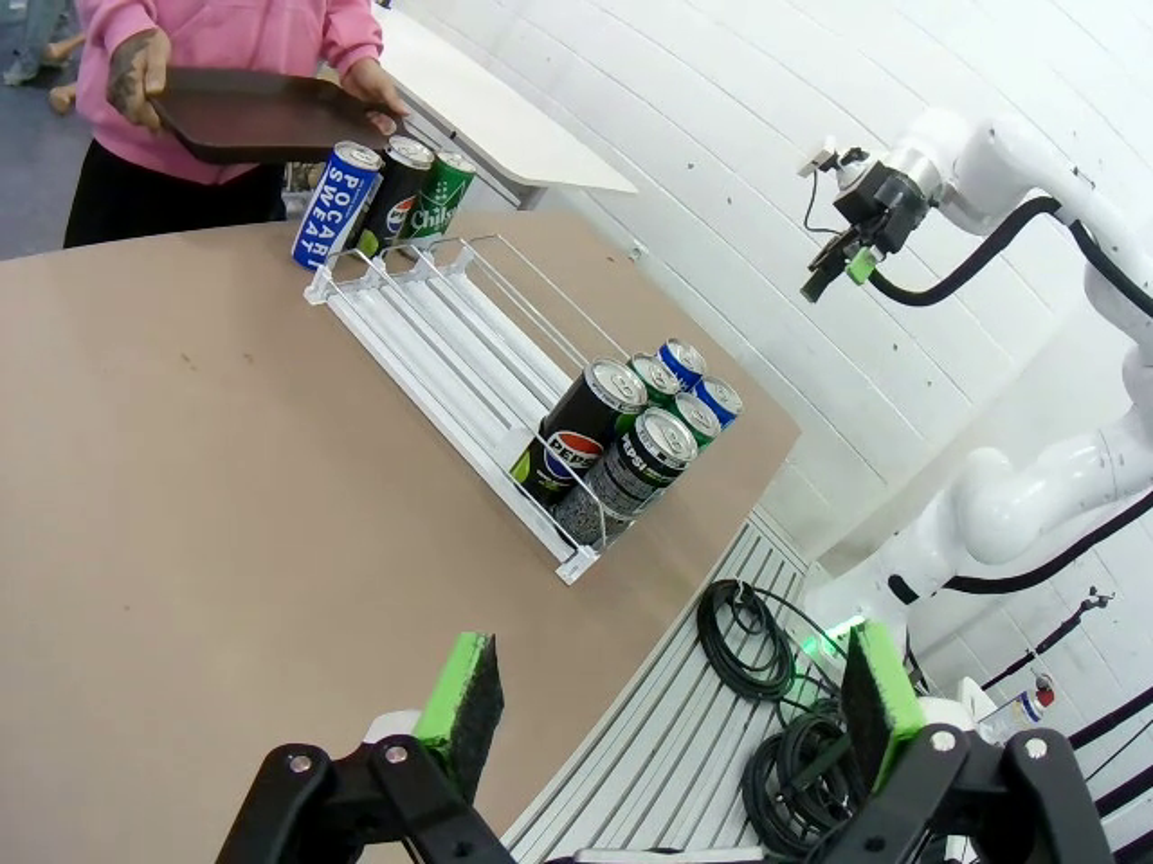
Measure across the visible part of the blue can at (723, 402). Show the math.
Real size ≈ 5.1 cm
Edge pixels: (703, 377), (735, 418)
Size in pixels = sqrt((735 - 703)^2 + (418 - 377)^2) = 52 px
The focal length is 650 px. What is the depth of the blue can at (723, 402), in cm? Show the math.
Distance from the camera = focal length * real size / size in pixels = 650 * 5.1 / 52 = 63.7 cm
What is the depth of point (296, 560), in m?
0.411
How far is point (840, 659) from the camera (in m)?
0.895
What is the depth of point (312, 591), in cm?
40.4
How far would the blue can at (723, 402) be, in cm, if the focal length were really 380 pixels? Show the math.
Distance from the camera = focal length * real size / size in pixels = 380 * 5.1 / 52 = 37.3 cm
